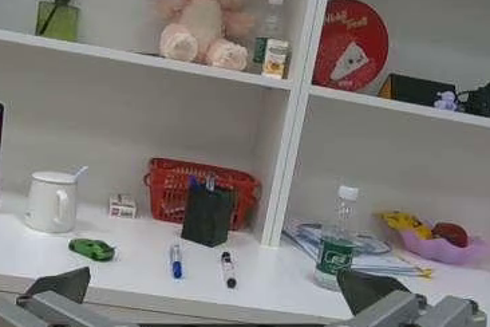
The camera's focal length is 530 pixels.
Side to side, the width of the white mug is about 8.3 centimeters.
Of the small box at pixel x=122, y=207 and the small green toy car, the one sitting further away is the small box.
